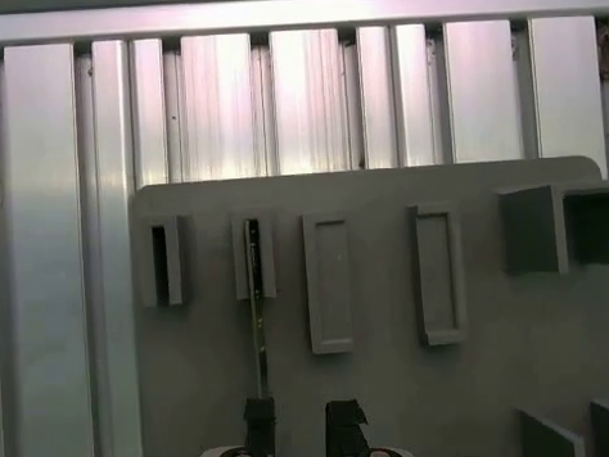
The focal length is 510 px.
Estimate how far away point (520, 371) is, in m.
0.219
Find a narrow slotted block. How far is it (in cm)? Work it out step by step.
Position in the image: (324, 229)
Edges: (325, 215), (334, 352)
Span in pixels = √((334 - 325)² + (352 - 215)²) = 137 px
Physical span ≈ 5.6 cm
Distance = focal length × physical span / span in pixels = 510 × 5.6 / 137 = 20.8 cm
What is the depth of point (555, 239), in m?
0.184
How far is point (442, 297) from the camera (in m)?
0.211
